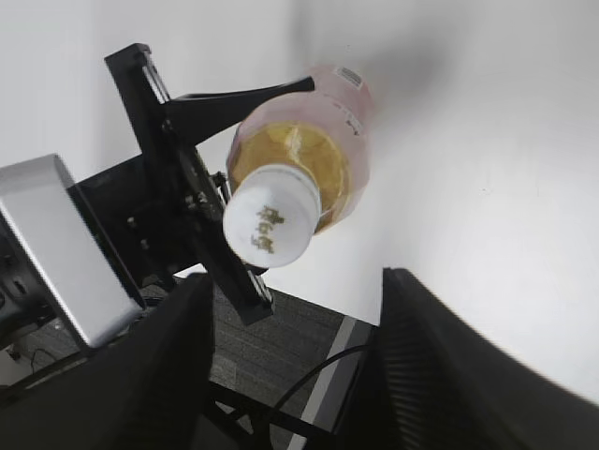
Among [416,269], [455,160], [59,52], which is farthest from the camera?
[59,52]

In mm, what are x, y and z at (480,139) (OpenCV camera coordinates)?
(125, -48, 324)

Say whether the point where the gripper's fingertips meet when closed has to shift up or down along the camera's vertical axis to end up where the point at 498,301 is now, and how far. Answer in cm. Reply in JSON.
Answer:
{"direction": "down", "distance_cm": 4.4}

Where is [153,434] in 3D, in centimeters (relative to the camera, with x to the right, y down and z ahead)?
(-2.4, 3.7, 7.5)

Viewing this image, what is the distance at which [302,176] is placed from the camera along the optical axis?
0.532 ft

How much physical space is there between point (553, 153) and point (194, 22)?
314 mm

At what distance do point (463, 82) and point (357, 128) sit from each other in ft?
0.52

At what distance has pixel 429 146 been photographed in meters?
0.34

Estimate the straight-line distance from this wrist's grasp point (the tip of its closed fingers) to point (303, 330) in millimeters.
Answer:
1227

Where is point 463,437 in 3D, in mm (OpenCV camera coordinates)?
(23, 33, 67)

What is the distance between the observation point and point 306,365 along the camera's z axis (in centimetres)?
132.9

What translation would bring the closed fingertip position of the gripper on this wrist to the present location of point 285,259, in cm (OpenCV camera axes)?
(-0.4, -0.8, 3.4)

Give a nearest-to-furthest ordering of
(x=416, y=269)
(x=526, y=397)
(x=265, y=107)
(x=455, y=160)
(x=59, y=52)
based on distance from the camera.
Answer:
(x=526, y=397) → (x=265, y=107) → (x=455, y=160) → (x=416, y=269) → (x=59, y=52)

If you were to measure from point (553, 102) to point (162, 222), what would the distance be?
0.827 ft

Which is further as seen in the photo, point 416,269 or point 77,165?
point 77,165

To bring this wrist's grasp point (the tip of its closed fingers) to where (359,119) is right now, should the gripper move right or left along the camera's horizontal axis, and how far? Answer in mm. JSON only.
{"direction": "right", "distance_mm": 28}

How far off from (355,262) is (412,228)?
6.0cm

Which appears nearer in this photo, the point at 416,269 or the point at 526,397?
the point at 526,397

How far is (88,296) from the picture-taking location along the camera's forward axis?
0.19 m

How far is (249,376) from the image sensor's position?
57.03 inches

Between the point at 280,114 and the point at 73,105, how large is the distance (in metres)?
0.42

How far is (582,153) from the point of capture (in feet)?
0.97

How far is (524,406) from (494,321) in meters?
0.31

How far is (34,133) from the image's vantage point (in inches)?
22.52

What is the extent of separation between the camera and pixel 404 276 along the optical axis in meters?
0.11

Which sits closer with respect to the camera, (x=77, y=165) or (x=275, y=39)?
(x=275, y=39)

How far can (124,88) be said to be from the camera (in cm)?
22.5
